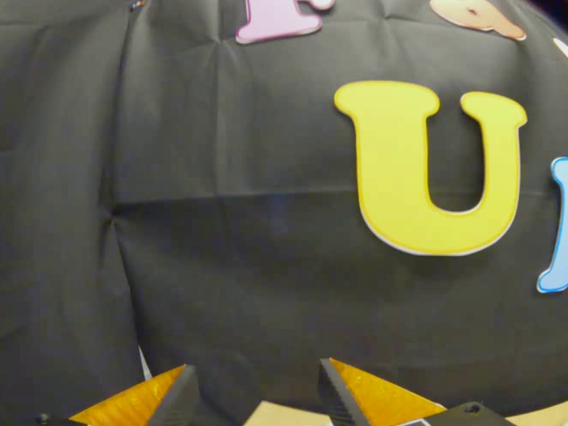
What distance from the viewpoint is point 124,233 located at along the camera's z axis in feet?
1.980

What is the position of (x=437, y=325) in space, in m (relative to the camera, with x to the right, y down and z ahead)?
(0.310, 0.235, 0.436)

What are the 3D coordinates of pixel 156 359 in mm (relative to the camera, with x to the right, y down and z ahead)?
(-379, 499, 654)

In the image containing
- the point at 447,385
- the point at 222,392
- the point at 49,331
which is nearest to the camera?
the point at 49,331

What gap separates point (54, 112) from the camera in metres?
0.416

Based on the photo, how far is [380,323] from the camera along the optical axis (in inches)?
18.45

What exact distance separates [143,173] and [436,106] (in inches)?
24.59

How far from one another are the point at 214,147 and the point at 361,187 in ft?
0.958

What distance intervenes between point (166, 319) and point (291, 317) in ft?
1.129

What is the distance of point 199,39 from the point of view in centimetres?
50.2

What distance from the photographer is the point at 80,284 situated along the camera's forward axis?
1.568 ft

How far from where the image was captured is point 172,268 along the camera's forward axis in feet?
1.908

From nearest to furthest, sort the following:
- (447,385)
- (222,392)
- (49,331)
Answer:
(49,331) → (447,385) → (222,392)

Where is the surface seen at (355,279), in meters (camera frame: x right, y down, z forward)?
(0.132, 0.134, 0.475)

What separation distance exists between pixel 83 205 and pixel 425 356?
0.846 m

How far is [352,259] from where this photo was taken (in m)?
0.472

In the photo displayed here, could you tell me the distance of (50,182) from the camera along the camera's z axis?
425 mm

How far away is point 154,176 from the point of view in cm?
56.5

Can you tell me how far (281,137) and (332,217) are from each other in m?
0.186

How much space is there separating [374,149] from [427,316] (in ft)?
1.184

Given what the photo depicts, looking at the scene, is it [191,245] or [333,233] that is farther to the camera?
[191,245]

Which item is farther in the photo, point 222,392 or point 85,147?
point 222,392

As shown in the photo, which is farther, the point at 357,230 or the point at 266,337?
the point at 266,337
